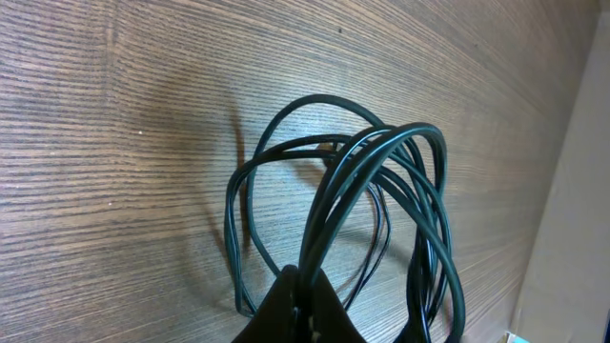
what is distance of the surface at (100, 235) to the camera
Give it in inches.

~5.2 inches.

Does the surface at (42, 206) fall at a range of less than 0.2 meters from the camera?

Yes.

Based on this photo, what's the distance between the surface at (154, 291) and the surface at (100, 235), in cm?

~4.0 centimeters.

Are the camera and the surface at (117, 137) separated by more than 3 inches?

Yes.

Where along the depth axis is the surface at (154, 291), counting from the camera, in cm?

~15.2 centimeters.

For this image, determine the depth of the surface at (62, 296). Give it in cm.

~12.7 centimeters.

